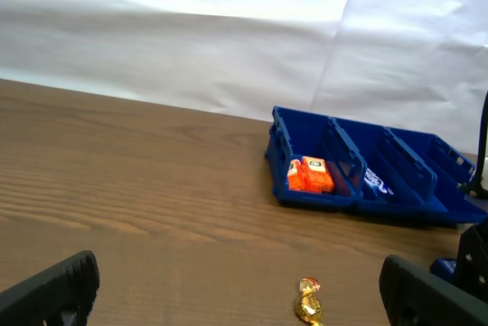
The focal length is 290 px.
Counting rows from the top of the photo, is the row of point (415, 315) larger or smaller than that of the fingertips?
larger

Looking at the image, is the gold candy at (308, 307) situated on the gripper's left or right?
right

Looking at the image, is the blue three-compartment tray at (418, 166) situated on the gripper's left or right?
right

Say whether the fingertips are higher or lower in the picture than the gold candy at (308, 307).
higher

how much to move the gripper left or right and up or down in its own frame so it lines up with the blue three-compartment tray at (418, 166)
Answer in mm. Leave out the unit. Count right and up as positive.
235, -107

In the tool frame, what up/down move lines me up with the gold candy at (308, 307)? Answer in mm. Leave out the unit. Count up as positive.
-160

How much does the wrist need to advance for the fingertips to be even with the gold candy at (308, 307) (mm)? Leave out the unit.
112

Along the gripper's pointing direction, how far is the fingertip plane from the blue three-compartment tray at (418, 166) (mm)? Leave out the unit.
300

